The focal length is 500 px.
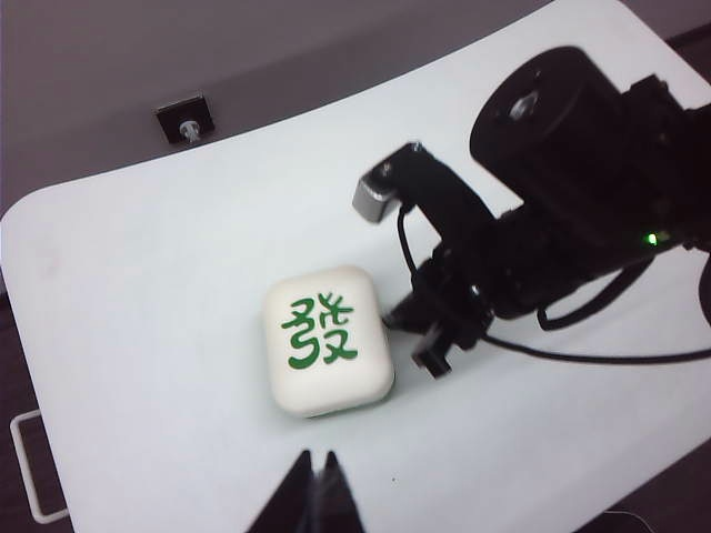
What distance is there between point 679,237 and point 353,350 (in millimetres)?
218

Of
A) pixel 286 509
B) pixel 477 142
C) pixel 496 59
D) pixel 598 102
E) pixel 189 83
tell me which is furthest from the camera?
pixel 189 83

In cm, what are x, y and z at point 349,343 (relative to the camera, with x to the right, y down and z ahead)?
(-1.1, 5.6, 37.0)

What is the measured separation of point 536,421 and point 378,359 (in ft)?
0.455

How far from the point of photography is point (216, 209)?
472 millimetres

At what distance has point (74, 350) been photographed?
411 mm

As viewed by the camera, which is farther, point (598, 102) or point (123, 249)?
point (123, 249)

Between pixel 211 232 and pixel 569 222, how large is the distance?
12.83 inches

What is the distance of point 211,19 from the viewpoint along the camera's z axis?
2.534 feet

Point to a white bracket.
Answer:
[26,468]

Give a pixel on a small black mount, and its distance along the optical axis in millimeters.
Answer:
(186,118), 900 millimeters

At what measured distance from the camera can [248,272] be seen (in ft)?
1.467

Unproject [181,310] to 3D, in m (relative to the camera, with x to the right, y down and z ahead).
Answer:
(-0.156, 0.036, 0.430)

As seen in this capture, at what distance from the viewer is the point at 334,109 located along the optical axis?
20.79 inches

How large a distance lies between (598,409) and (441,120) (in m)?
0.312

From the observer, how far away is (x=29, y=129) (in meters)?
0.785

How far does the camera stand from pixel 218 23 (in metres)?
0.783

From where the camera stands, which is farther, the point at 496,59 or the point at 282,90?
the point at 282,90

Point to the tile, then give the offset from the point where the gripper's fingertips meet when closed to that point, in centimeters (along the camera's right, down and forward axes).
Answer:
(328,340), offset (-1.8, 1.5, 27.5)

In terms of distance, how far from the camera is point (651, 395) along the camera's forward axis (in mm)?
408
